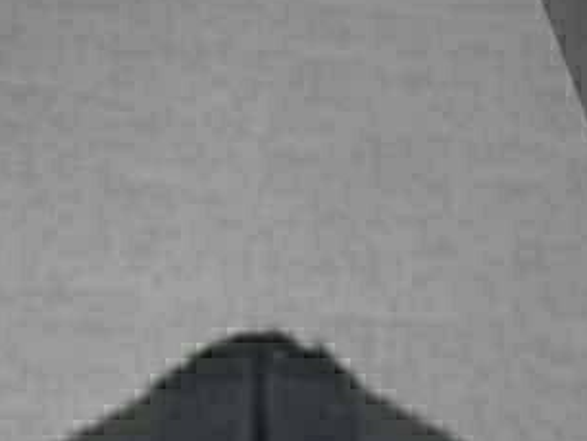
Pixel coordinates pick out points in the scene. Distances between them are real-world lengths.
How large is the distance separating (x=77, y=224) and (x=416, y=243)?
60.3 cm

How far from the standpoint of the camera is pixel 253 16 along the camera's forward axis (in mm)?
3162

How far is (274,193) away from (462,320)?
1.564 feet

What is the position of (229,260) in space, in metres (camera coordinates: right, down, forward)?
(-0.108, 0.069, 2.180)

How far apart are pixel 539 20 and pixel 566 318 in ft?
4.675

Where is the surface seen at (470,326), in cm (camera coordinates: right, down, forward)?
(29.1, 17.4, 210.1)

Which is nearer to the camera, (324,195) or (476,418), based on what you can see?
(476,418)

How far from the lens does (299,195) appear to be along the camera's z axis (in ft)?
7.891

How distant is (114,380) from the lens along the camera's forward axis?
1.862 m

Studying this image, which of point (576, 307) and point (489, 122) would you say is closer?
point (576, 307)

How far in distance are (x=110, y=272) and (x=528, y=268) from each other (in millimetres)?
740

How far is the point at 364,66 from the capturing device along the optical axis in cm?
298.0

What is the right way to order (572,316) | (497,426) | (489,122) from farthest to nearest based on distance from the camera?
(489,122) > (572,316) > (497,426)

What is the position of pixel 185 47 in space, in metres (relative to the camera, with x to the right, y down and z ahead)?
(-0.245, -0.393, 2.945)

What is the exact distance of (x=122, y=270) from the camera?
2.108m

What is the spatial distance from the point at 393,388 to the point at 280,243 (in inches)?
16.75

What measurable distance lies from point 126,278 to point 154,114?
0.613 m

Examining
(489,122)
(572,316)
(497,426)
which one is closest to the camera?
(497,426)

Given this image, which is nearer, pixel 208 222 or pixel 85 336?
pixel 85 336

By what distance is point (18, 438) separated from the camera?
1726mm

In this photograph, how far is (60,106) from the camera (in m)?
2.601

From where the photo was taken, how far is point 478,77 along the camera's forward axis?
9.886 feet

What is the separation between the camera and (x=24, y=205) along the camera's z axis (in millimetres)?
2248
